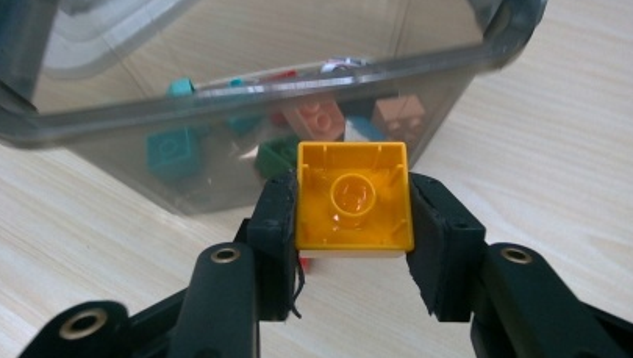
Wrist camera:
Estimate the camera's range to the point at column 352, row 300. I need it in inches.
It's 8.4 in away.
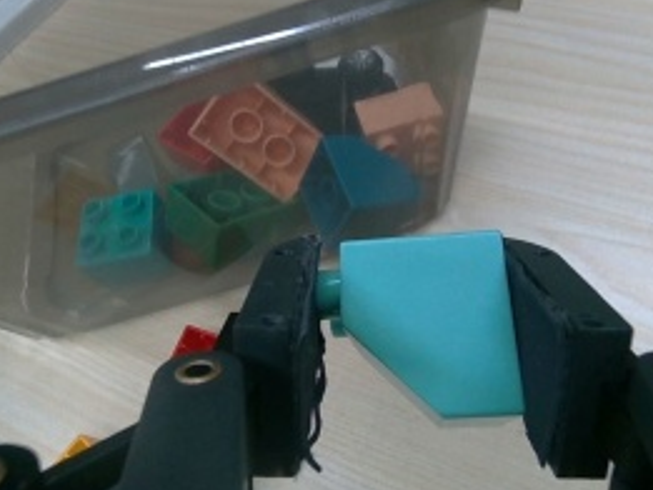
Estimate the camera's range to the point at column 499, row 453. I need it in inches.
It's 7.2 in away.
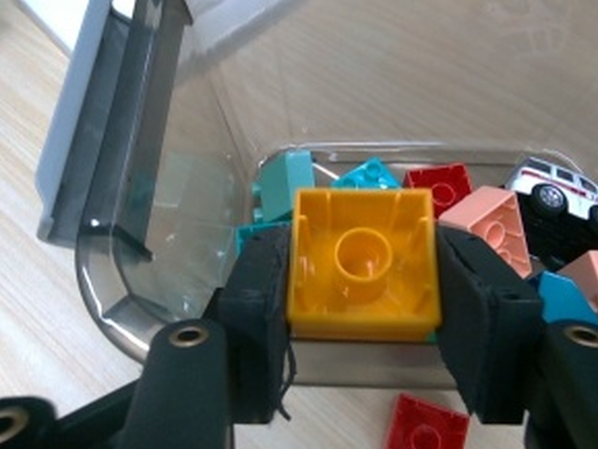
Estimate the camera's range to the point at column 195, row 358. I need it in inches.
It's 2.5 in away.
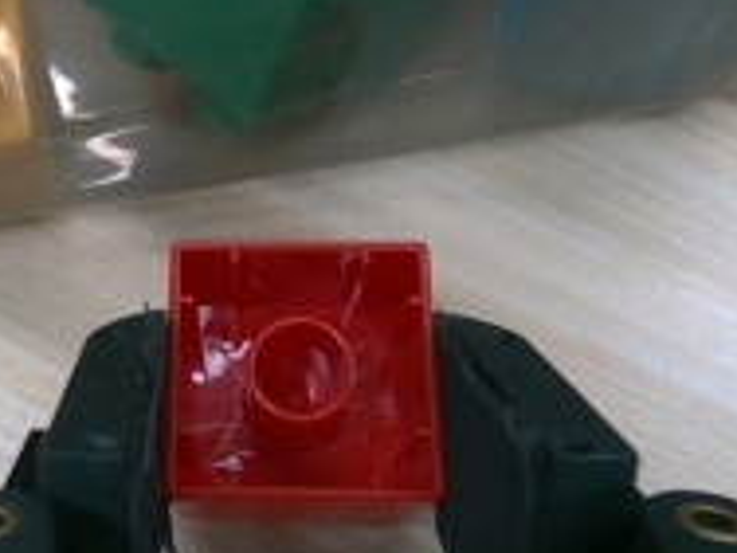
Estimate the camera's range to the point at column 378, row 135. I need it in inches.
It's 5.2 in away.
